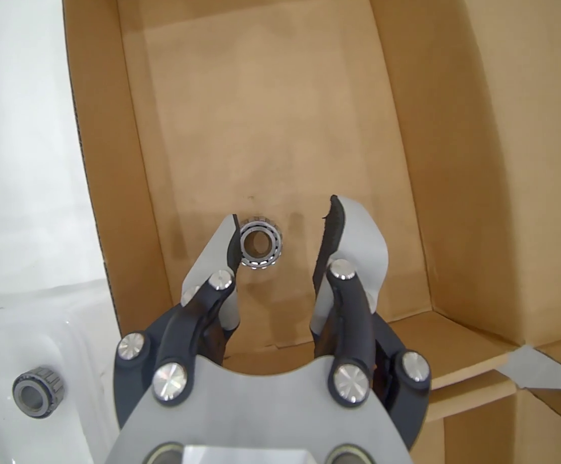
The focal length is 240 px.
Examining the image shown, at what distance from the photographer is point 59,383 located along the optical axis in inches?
6.89

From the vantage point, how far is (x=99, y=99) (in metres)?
0.129

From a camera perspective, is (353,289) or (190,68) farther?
(190,68)

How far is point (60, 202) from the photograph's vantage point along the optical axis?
0.173 meters

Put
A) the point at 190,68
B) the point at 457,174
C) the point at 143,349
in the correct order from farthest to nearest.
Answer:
the point at 190,68 > the point at 457,174 > the point at 143,349

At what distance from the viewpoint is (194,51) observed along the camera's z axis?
6.53 inches

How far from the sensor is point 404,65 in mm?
159

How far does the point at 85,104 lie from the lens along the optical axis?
0.117 m

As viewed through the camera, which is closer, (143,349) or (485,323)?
(143,349)

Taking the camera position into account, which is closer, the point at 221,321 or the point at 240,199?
the point at 221,321

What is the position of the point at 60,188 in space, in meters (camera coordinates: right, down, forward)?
(-0.170, -0.033, 0.172)

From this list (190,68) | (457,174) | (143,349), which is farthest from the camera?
(190,68)

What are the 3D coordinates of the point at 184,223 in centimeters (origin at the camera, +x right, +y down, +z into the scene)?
(-7.2, -0.6, 17.7)

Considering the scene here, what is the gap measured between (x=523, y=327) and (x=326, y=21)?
0.785 ft

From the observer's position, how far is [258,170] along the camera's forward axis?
0.578 feet

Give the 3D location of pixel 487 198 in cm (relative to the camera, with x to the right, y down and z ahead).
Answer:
(11.8, -1.9, 13.4)

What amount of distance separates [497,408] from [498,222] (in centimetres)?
11.5

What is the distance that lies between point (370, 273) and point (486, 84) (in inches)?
4.92

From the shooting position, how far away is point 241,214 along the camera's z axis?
17.8 cm

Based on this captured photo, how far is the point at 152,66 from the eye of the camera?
16.5 cm

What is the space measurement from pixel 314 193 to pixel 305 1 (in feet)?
0.485

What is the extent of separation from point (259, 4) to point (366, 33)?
0.085 metres

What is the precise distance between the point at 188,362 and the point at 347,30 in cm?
22.9
